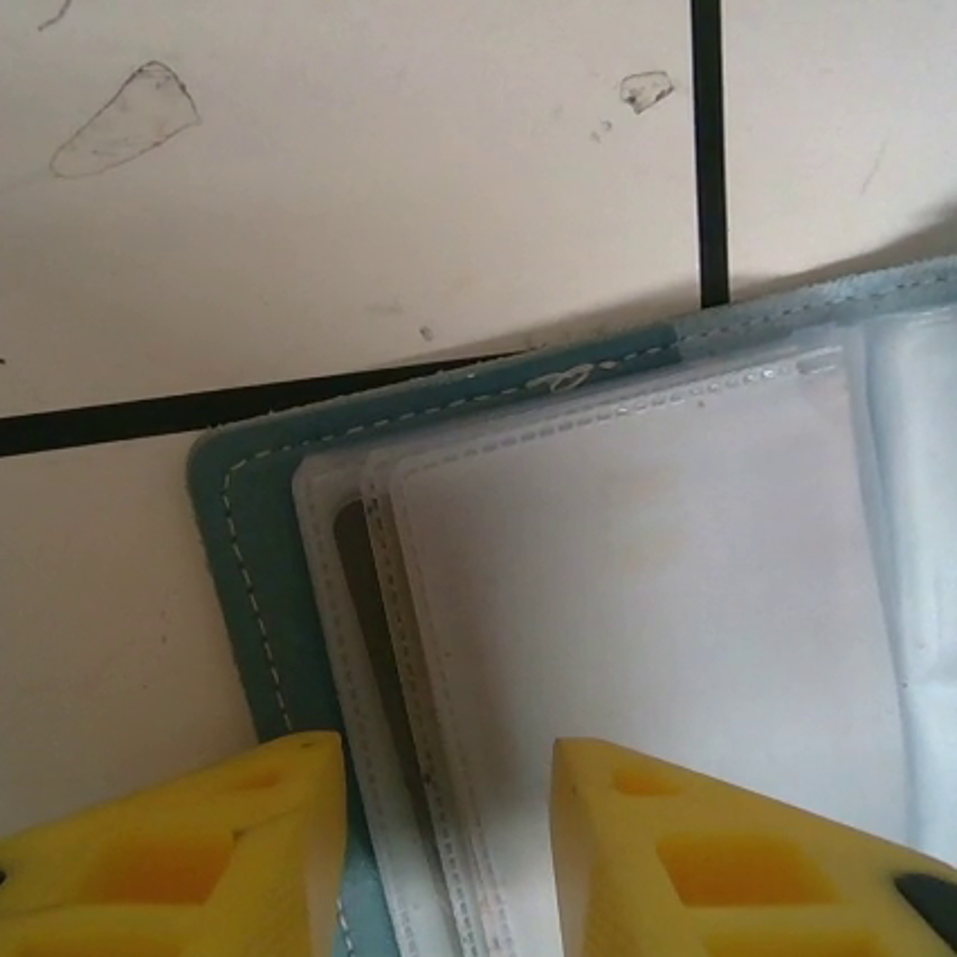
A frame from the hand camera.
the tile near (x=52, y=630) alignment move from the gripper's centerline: left: 4.3 cm / up: 1.3 cm
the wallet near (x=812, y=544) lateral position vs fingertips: right: 4.4 cm
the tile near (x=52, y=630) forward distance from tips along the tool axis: 0.8 cm
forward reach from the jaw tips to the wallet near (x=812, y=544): 2.2 cm
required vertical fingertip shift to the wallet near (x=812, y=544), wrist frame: up: 1.5 cm
